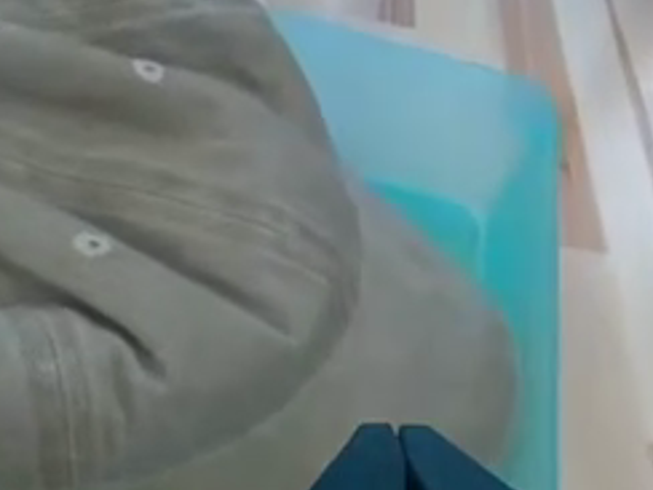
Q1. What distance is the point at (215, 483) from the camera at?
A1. Close to 21.5 centimeters.

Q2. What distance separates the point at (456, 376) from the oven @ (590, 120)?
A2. There isn't an oven in this view.

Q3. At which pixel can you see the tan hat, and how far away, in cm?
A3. (103, 277), 20.0 centimeters

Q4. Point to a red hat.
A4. I don't see a red hat.

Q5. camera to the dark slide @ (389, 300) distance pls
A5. There isn't a dark slide in this view.

